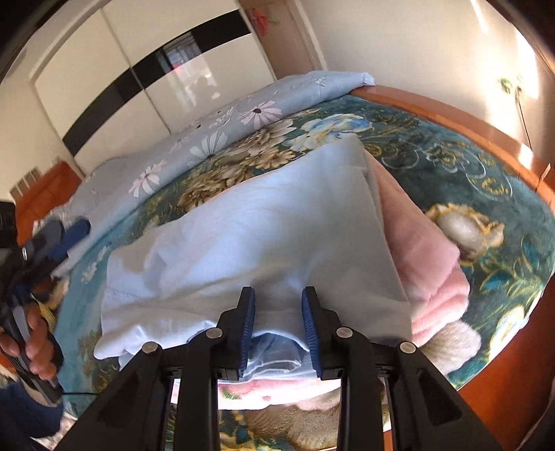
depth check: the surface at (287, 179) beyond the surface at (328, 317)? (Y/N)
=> Y
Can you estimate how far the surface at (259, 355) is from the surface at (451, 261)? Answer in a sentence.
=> The distance from the surface at (451, 261) to the surface at (259, 355) is 12.7 cm.
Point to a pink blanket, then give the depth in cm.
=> (427, 264), 10.4 cm
